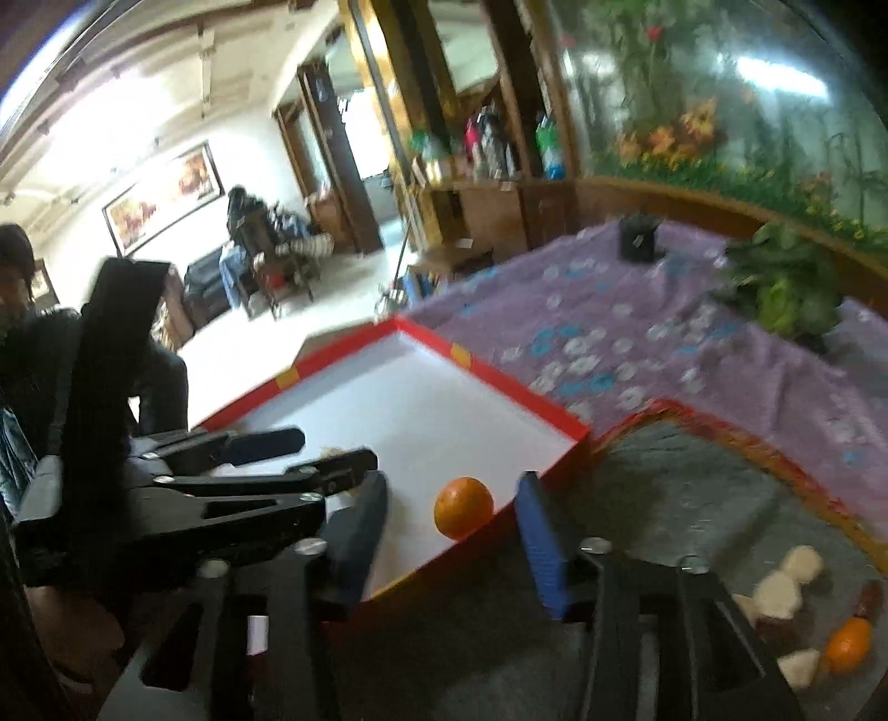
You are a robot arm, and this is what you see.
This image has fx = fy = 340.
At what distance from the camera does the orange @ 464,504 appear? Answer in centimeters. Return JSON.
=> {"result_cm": 16.0}
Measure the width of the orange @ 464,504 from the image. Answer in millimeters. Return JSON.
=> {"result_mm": 32}
